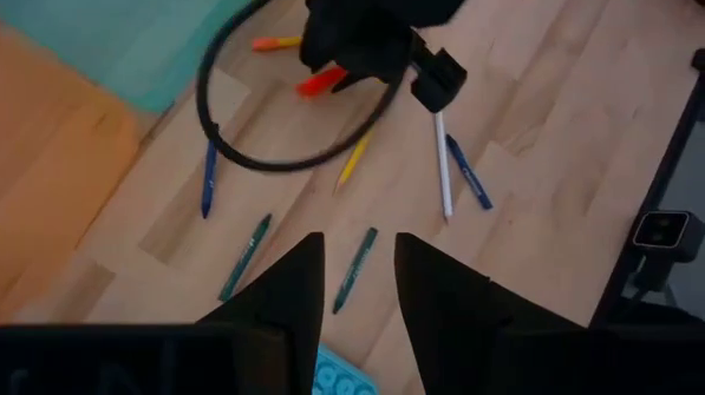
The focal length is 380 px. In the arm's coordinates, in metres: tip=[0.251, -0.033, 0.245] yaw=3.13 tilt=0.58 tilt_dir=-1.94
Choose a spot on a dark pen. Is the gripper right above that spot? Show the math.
Dark pen: at (457, 152)
Going straight down, the gripper lands at: (280, 257)
Offset right in the image: about 0.179 m
Offset up in the image: about 0.108 m
Image right, in the arm's axes = (cos(yaw), sin(yaw)) = (cos(3.13), sin(3.13)) = (-1.000, 0.012)
Image up, in the arm's axes = (-sin(yaw), cos(yaw)) = (-0.012, -1.000)
Move = offset right * image right + offset up * image up = 0.179 * (-1.000, 0.012) + 0.108 * (-0.012, -1.000) = (-0.180, -0.106) m
Target = tip + move = (0.251, -0.033) + (-0.180, -0.106) = (0.071, -0.139) m
Distance to move = sqrt((-0.180)^2 + (-0.106)^2) = 0.209 m
Lined up (within 0.02 m)? 0.209 >= 0.02, so no
